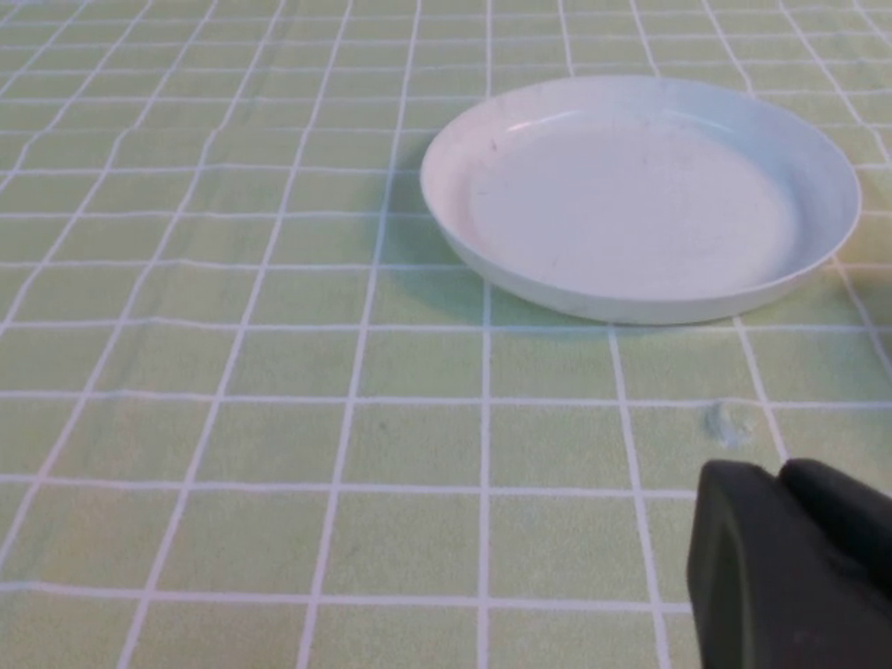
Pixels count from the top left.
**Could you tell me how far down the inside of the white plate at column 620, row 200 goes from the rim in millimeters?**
Around 15 millimeters

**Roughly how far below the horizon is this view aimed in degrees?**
Around 41 degrees

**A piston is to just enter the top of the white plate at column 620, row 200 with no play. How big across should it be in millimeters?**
Around 182 millimeters

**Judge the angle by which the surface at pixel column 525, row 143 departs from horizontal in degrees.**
Around 2 degrees

